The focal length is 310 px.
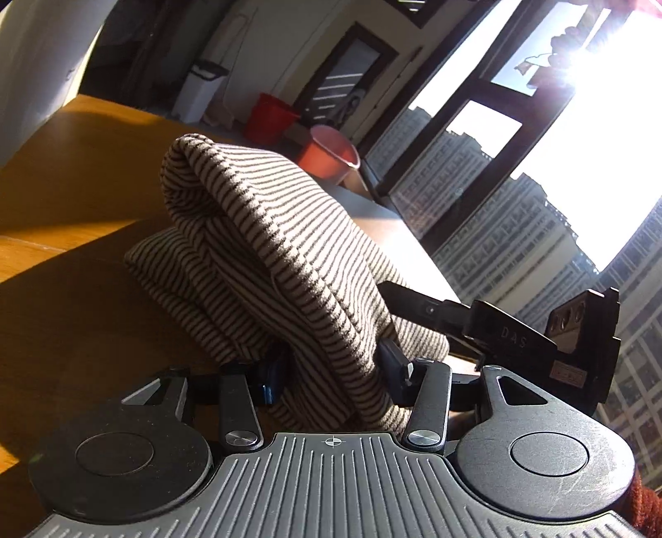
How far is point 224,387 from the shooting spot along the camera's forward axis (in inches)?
3.31

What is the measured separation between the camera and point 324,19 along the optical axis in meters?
1.674

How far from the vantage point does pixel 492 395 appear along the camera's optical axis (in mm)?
74

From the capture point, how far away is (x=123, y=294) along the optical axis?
147mm

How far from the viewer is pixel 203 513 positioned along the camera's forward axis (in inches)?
1.61

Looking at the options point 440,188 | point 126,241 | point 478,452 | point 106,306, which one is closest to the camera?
point 478,452

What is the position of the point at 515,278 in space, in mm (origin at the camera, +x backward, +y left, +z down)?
(-1104, -748, 9)

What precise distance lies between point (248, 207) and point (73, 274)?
11.7cm

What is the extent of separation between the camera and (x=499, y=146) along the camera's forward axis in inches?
50.54

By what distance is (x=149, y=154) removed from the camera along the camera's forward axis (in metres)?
0.246

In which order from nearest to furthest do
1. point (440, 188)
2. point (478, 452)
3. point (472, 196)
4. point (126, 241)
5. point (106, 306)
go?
point (478, 452)
point (106, 306)
point (126, 241)
point (472, 196)
point (440, 188)

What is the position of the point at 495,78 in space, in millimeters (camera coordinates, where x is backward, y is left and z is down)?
(-1357, -963, -1157)

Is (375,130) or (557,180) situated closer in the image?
(557,180)

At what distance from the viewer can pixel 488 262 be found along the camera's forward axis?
1.224m

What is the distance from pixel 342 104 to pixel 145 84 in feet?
4.984

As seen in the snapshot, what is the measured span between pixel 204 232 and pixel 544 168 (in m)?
1.416

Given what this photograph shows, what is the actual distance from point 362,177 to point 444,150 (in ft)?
2.164

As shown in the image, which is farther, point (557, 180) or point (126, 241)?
point (557, 180)

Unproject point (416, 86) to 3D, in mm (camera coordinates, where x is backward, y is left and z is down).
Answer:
(-2062, -681, -1493)

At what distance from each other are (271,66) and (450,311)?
230.1cm

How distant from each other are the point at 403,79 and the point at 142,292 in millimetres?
2579

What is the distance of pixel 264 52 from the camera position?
5.728ft

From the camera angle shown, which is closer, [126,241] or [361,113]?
[126,241]
